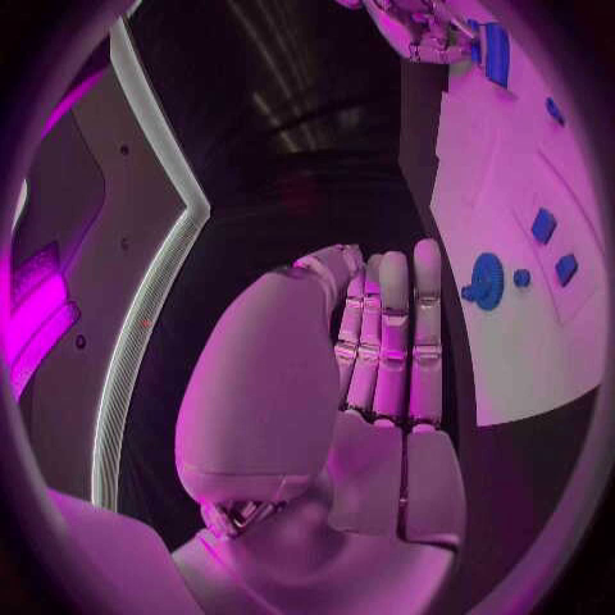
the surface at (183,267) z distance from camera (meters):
1.37
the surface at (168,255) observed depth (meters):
1.27
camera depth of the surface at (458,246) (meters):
0.24
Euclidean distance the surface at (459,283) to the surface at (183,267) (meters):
1.85
